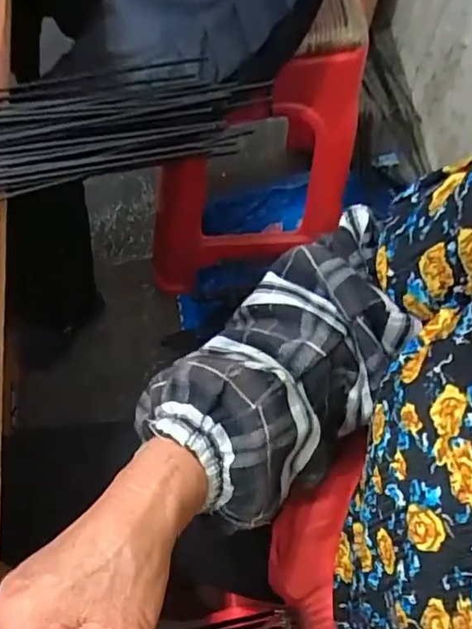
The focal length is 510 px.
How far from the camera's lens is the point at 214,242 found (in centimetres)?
116.5

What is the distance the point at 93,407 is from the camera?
1.141 m

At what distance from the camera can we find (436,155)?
4.907 ft

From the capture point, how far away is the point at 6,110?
1.408 ft

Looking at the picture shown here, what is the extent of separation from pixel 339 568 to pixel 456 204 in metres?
0.202

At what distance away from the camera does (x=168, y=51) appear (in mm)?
735

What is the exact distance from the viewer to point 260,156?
149.1cm

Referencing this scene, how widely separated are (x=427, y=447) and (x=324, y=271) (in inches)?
4.57

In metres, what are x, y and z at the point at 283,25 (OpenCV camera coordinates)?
(0.041, -0.322, 0.770)

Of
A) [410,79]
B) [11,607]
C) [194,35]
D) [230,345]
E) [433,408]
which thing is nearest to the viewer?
[11,607]

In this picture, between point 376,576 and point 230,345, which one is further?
point 230,345

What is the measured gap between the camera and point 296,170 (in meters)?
1.594

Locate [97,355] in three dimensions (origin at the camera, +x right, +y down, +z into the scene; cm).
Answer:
(-32.6, 10.4, 117.1)

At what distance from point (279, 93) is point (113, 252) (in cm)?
58.2

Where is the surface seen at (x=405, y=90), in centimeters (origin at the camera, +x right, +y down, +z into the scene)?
(40.7, -52.4, 166.8)

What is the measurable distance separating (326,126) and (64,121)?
70.4 centimetres

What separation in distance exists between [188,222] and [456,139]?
2.171 ft

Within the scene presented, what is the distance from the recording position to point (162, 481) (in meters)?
0.219

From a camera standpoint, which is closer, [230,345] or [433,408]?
[433,408]

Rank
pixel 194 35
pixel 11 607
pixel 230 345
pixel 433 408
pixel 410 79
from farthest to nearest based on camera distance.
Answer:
pixel 410 79, pixel 194 35, pixel 230 345, pixel 433 408, pixel 11 607

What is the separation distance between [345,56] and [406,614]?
2.824 feet

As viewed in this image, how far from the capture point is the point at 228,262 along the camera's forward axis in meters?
1.186

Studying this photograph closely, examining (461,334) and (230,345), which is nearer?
(461,334)
